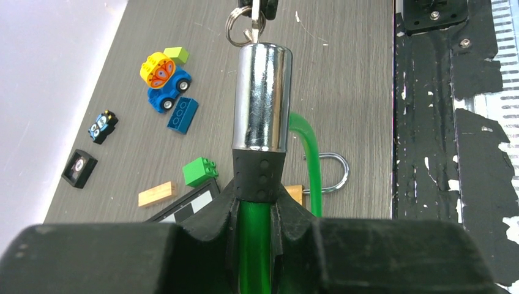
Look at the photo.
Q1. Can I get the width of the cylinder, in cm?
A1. approx. 2 cm

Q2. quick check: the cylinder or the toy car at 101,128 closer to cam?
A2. the cylinder

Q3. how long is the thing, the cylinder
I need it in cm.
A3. approx. 4 cm

